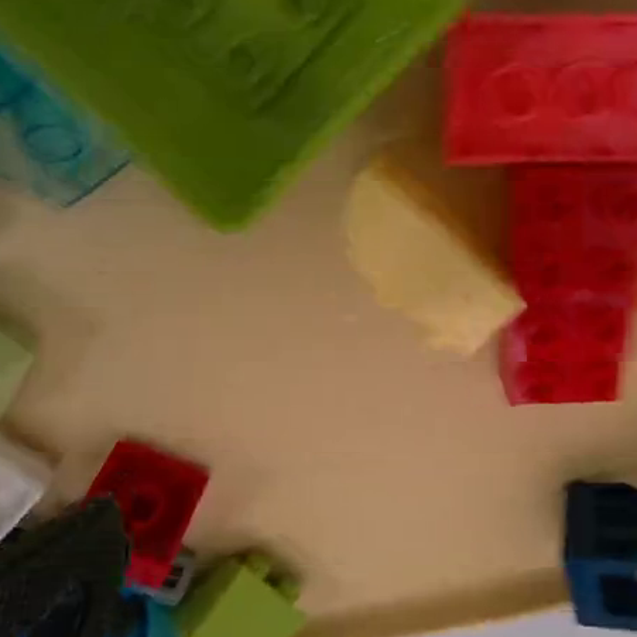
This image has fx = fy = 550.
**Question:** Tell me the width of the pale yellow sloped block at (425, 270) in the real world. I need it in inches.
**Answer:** Somewhere near 1 inch.

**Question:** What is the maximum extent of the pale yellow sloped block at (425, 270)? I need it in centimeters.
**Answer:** 5 centimeters end to end.

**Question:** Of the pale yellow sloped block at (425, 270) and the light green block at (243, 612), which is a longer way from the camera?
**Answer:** The light green block is further away.

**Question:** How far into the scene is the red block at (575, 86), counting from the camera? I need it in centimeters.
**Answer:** The depth is 12 centimeters.

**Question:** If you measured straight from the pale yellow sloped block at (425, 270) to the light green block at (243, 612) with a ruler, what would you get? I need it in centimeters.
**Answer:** They're about 14 centimeters apart.

